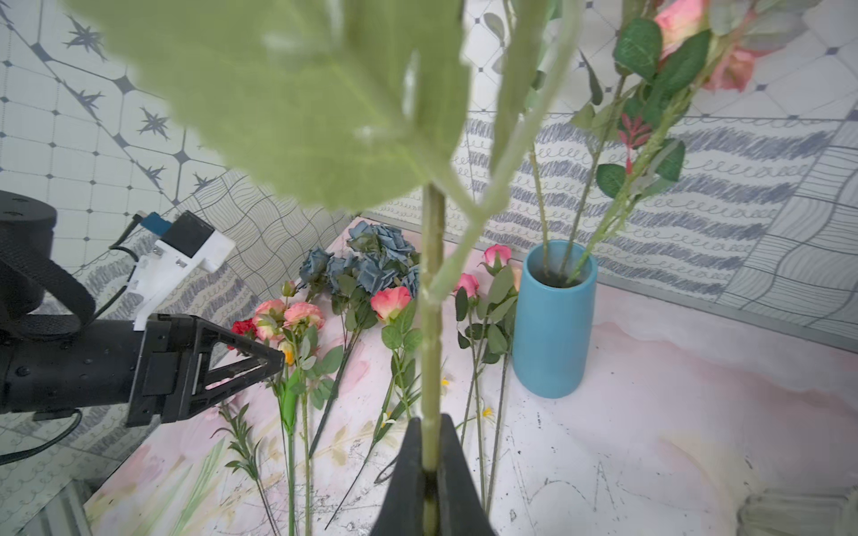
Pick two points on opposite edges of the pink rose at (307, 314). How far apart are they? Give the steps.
Real span ~ 6.7 cm
Endpoints: (285, 313), (322, 316)
Apparent span = sqrt((322 - 285)**2 + (316 - 313)**2) = 37 px
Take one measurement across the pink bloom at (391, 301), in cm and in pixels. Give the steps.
Real span ~ 6.9 cm
Endpoints: (376, 312), (408, 290)
Apparent span = sqrt((408 - 376)**2 + (312 - 290)**2) = 39 px
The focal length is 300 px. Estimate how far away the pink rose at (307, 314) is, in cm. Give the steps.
Depth = focal length * real span / apparent span = 300 * 6.7 / 37 = 54.3 cm
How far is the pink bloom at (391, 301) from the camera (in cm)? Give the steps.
Depth = focal length * real span / apparent span = 300 * 6.9 / 39 = 53.1 cm
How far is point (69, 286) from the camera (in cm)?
19.1
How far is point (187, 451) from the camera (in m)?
0.499
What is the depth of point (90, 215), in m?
0.452
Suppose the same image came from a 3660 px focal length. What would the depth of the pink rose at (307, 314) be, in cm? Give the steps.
Depth = focal length * real span / apparent span = 3660 * 6.7 / 37 = 662.8 cm
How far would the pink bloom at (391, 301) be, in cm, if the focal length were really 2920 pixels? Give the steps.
Depth = focal length * real span / apparent span = 2920 * 6.9 / 39 = 516.6 cm
